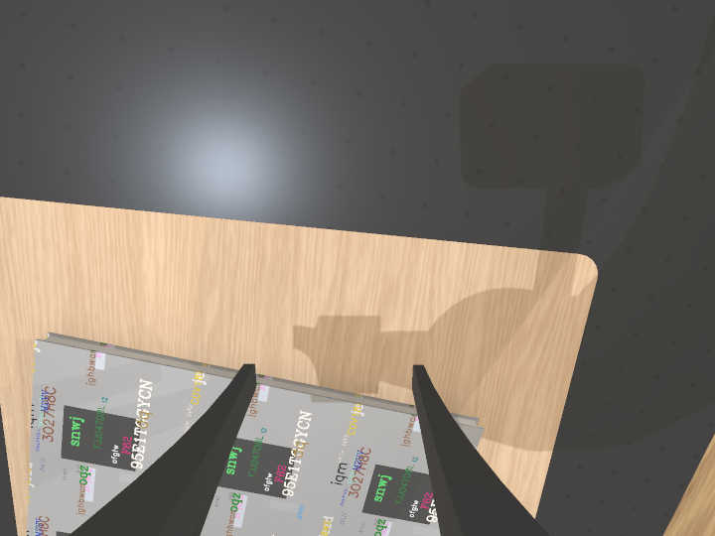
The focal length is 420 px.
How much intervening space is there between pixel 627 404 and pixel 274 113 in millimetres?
240

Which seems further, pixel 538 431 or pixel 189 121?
pixel 538 431

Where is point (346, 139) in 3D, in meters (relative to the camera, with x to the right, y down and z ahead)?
(-0.005, -0.060, 0.193)

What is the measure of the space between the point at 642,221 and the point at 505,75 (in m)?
0.10

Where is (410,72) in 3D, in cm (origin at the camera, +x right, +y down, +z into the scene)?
(2.4, -8.7, 18.6)

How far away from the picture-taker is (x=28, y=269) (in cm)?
20.7

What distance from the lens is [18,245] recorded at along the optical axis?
20.4 centimetres

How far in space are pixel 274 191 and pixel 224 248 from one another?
0.04 metres

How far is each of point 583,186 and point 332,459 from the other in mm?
190

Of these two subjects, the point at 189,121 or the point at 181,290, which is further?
the point at 181,290

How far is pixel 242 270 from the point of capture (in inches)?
8.20

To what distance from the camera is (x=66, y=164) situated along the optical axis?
19.4 centimetres

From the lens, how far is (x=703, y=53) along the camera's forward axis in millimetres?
185

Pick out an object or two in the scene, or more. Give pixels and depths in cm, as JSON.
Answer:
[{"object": "book", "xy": [272, 466], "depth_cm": 22.7}]

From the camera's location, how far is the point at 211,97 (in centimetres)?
18.8

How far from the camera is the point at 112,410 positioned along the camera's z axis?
0.711 ft

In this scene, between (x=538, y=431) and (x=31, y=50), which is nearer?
(x=31, y=50)

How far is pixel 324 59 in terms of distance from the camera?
7.25 inches
